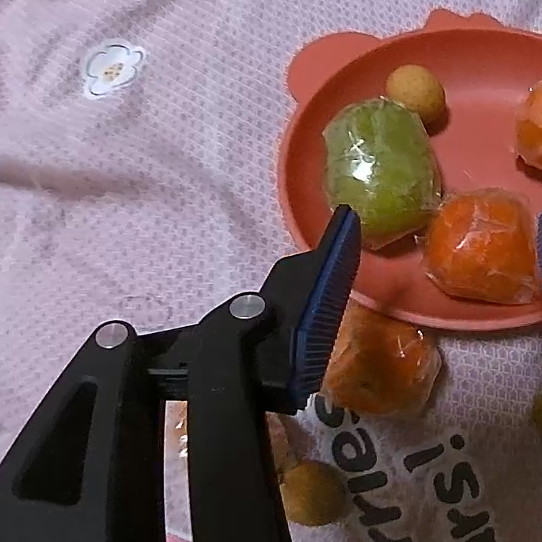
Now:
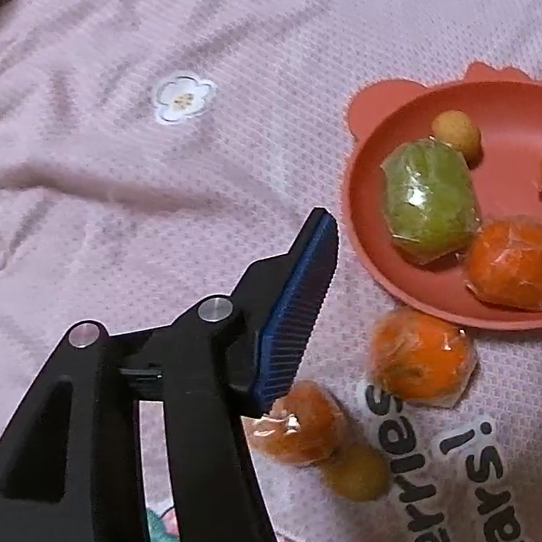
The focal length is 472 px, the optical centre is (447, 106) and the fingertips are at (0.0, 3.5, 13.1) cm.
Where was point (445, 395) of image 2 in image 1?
[406, 405]
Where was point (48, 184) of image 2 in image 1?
out of view
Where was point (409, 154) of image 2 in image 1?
[353, 117]
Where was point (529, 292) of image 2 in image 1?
[500, 284]
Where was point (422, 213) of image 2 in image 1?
[367, 188]
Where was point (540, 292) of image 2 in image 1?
[515, 283]
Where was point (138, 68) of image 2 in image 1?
[68, 40]
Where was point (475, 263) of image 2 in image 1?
[436, 248]
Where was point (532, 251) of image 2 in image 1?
[503, 233]
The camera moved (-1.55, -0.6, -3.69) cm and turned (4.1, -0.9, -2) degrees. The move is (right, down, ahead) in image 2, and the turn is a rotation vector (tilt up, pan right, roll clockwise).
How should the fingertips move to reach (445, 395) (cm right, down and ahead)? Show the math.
Same point in image 1: (406, 405)
Lens distortion: noticeable, but triangulation still works here
With the camera's turn undone = (406, 405) rotated by (-4.1, 0.9, 2) degrees = (400, 453)
Disparity in y = 453 - 395 = 58 px
Pixels from centre = 453 - 106 = 347 px
Depth = (focal length * move down - pixels from centre * move ahead) / disparity = (472 * (-0.6) - 347 * (-3.69)) / 58 = (-283.2 - (-1280.43)) / 58 = 997.23 / 58 = 17.2 cm
Right of the camera ~ -0.1 cm
Down from the camera ~ 12.2 cm
From the fingertips = (right, down, depth) - fingertips = (-0.1, 12.2, 17.2) - (0.0, 3.5, 13.1) = (-0.1, 8.7, 4.1) cm
Between the fingers? no
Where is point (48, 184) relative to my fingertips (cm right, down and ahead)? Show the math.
Same point in image 1: out of view, so can't triangulate
Depth by eye ~ 17.5 cm
Right of the camera ~ -20.4 cm
Down from the camera ~ 4.0 cm
From the fingertips = (right, down, depth) - fingertips = (-20.4, 4.0, 17.5) - (0.0, 3.5, 13.1) = (-20.4, 0.5, 4.4) cm
Between the fingers? no
